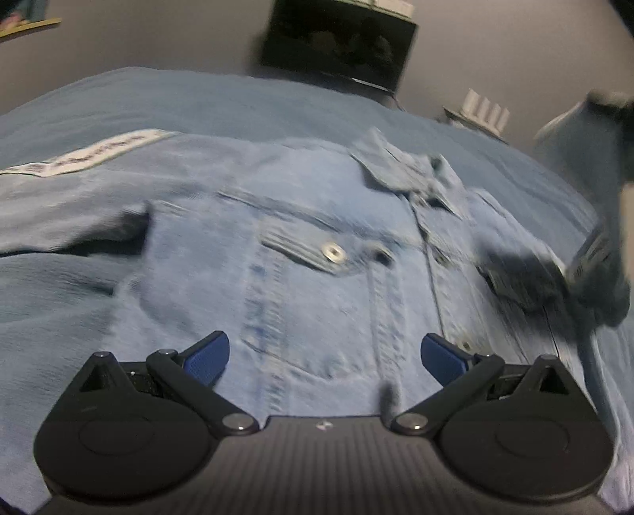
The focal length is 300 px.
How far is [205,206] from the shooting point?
22.0cm

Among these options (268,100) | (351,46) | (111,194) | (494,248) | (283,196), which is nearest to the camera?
(111,194)

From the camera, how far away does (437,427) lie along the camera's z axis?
58 millimetres

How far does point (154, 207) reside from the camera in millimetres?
169

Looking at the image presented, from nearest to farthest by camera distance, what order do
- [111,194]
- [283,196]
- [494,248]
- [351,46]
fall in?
[111,194]
[283,196]
[494,248]
[351,46]

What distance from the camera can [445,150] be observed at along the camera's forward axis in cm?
59.2

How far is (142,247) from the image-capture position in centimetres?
19.4

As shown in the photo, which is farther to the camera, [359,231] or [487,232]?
[487,232]

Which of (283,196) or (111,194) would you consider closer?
(111,194)

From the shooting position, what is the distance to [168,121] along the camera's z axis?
0.354 metres

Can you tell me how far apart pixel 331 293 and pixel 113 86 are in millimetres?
705

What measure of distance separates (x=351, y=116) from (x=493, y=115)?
157.7 cm

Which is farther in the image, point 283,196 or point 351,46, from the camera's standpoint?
point 351,46

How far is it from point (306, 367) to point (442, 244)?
20.6 centimetres

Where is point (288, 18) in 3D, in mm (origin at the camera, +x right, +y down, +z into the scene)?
(-177, -1305, 1149)

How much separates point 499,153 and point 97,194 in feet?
3.182

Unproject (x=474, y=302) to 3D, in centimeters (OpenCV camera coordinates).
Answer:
(14.1, 3.5, 24.5)

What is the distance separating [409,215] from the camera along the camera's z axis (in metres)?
0.318

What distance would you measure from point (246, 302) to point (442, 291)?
16.5 centimetres

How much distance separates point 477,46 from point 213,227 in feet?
6.461

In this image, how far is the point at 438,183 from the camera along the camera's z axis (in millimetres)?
400

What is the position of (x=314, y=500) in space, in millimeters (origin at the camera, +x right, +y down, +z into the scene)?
(-1, 40, 38)

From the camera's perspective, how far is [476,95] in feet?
4.766
